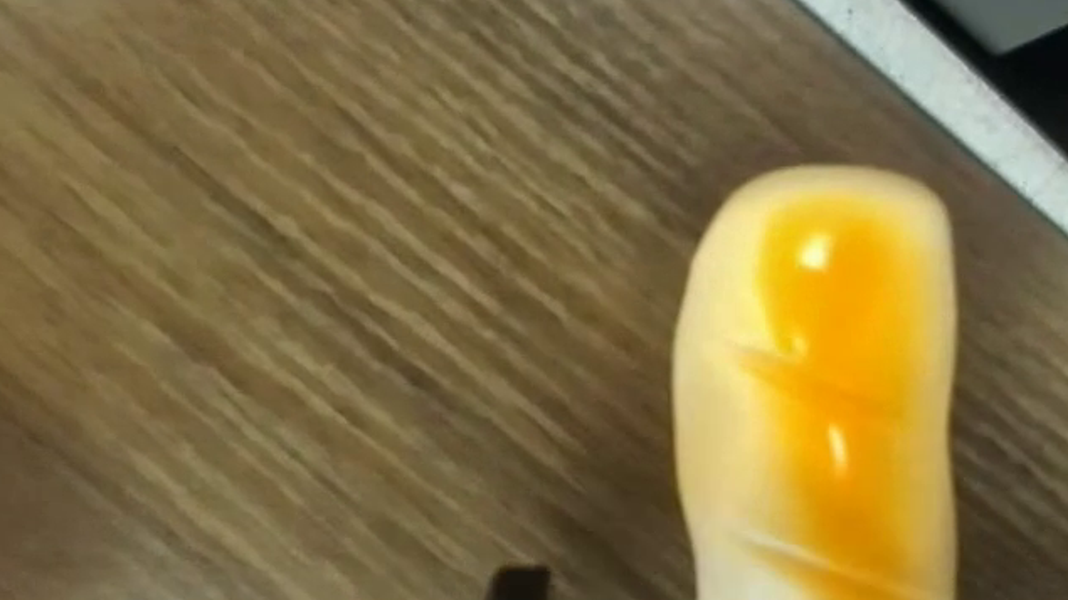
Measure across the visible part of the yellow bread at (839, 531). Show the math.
Real span ≈ 3.1 cm
Edges: (688, 531), (956, 531)
Span in pixels = 956 − 688 = 268 px
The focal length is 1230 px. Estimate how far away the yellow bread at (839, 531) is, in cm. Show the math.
Distance = focal length × real span / span in pixels = 1230 × 3.1 / 268 = 14.2 cm
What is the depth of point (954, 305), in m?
0.153
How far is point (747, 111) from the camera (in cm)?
14.9
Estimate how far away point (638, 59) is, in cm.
15.0
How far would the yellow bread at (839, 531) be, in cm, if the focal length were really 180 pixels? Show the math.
Distance = focal length × real span / span in pixels = 180 × 3.1 / 268 = 2.1 cm
